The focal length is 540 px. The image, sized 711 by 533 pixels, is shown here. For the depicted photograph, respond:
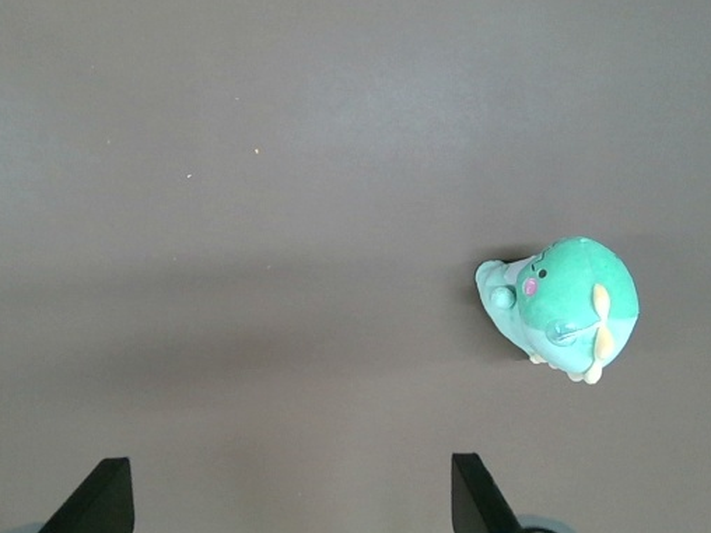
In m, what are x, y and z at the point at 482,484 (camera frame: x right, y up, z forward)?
(0.030, -0.052, 0.130)

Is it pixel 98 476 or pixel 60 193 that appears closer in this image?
pixel 98 476

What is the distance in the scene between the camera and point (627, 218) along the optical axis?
644 millimetres

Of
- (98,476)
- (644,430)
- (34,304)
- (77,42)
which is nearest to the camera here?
(98,476)

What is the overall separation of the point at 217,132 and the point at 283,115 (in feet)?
0.25

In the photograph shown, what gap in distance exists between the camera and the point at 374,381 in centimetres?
66.7

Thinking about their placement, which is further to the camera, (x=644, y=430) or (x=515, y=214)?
(x=644, y=430)

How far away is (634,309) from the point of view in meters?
0.49

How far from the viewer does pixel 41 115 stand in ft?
1.96

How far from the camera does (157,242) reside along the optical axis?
0.63 meters

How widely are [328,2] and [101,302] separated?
0.44 metres

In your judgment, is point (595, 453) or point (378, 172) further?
point (595, 453)

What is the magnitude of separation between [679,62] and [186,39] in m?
0.55

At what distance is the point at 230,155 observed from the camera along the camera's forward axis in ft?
2.01

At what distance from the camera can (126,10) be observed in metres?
0.58

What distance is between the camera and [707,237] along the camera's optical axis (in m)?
0.65

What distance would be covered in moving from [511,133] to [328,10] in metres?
0.25

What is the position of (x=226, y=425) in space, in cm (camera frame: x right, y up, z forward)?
(-16.3, -20.0, 67.0)

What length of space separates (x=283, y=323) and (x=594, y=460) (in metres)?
0.43

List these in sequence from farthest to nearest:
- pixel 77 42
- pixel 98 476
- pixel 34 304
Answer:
pixel 34 304, pixel 77 42, pixel 98 476

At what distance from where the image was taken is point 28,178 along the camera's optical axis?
23.94 inches

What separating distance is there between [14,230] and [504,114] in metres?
0.58

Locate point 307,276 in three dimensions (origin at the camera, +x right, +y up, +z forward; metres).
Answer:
(-0.058, -0.012, 0.641)
